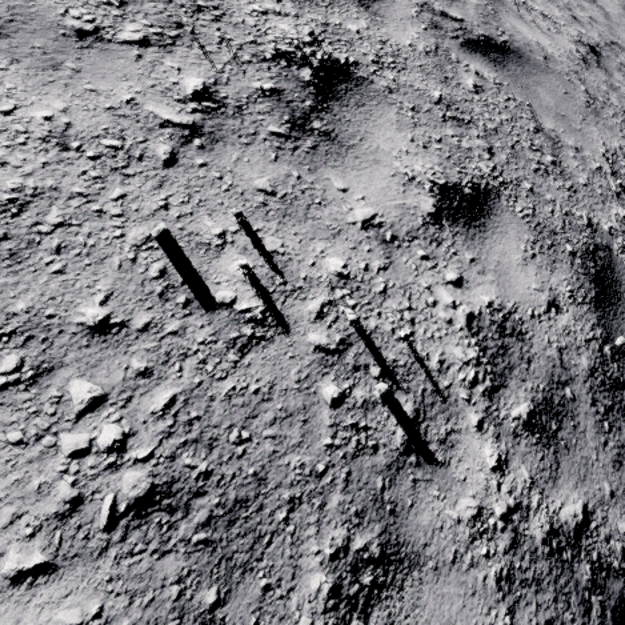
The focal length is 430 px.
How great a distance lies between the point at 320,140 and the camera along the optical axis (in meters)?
2.10

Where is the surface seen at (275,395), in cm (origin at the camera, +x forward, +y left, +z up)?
(140, 12, -27)

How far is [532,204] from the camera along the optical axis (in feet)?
9.06

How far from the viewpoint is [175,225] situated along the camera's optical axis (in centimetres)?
153

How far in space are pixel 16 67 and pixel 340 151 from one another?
53.1 inches

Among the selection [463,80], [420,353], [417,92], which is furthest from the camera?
[463,80]

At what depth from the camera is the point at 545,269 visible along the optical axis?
2463 mm

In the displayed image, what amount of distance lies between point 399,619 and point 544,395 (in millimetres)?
1198

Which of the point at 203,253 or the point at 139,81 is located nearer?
the point at 203,253

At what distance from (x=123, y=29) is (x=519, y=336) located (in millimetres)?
2328

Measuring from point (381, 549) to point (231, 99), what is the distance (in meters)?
1.93

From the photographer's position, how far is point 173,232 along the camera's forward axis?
151 centimetres

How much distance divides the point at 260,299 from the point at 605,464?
68.6 inches

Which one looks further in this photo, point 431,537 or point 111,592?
point 431,537

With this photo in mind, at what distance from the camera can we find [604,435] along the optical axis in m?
2.02

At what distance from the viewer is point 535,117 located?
138 inches

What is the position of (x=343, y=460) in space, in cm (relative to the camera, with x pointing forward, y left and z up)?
(140, -10, -48)

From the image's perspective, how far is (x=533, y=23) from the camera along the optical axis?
16.6 feet

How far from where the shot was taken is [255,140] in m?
1.90

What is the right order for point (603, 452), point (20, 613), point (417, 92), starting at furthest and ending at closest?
point (417, 92), point (603, 452), point (20, 613)

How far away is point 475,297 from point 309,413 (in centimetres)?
111

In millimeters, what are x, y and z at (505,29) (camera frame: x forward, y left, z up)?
(4271, -2023, 2955)

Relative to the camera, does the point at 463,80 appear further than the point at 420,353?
Yes
